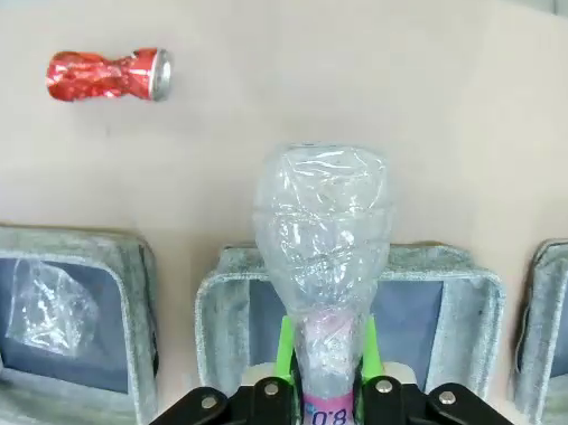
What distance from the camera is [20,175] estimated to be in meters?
0.406

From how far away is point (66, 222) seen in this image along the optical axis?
1.359 ft

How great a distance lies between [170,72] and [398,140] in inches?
9.39

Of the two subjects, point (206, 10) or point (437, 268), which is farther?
point (206, 10)

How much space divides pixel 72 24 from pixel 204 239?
0.288 metres

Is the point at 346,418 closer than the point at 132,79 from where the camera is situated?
Yes

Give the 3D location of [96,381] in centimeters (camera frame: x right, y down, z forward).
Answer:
(-23.4, 20.5, 43.6)

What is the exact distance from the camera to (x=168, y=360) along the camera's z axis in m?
0.435

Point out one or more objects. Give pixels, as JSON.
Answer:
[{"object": "crinkled clear plastic bottle", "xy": [325, 229]}]

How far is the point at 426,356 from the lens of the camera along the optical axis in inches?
16.53

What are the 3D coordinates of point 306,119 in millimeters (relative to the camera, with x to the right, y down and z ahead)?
(21, -92, 392)

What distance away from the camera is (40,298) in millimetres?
415

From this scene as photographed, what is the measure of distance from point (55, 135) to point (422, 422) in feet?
1.459

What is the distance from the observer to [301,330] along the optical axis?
122mm

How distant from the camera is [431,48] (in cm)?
37.7

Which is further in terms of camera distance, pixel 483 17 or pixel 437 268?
pixel 483 17

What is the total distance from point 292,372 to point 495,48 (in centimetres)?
41.0

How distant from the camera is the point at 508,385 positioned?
0.431 meters
